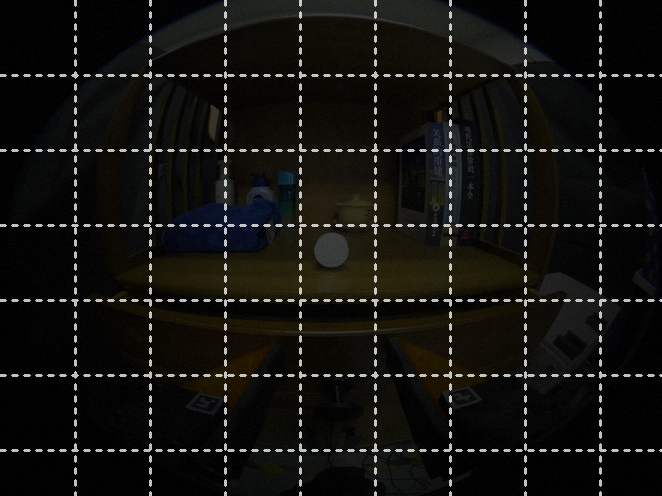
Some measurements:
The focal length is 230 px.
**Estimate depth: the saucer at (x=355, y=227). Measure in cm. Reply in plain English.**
The depth is 47.7 centimeters.

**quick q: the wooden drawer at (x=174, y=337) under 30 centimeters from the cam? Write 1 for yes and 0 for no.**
1

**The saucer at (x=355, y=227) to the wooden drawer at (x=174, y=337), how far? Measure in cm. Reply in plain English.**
Approximately 40.5 centimeters.

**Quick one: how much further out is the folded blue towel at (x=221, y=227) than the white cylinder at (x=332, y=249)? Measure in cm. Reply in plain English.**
That's about 5.5 centimeters.

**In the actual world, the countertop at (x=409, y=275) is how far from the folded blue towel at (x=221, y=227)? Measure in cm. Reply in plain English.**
Just about 27.0 centimeters.

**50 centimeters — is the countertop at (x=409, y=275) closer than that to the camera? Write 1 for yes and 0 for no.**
1

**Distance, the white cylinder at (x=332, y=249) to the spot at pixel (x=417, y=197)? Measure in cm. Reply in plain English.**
Roughly 25.3 centimeters in a straight line.

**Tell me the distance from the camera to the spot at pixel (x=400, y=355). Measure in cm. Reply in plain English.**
Approximately 11.6 centimeters.

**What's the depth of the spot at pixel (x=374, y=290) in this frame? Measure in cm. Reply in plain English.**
21.3 centimeters.

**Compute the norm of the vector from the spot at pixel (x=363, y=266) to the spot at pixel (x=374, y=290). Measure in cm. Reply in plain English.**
It comes to 6.8 centimeters.

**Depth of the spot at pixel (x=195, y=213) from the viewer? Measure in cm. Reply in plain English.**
Somewhere near 36.1 centimeters.

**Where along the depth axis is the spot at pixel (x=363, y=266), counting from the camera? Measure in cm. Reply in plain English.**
Its depth is about 27.7 centimeters.

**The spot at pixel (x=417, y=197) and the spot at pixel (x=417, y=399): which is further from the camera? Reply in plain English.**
the spot at pixel (x=417, y=197)

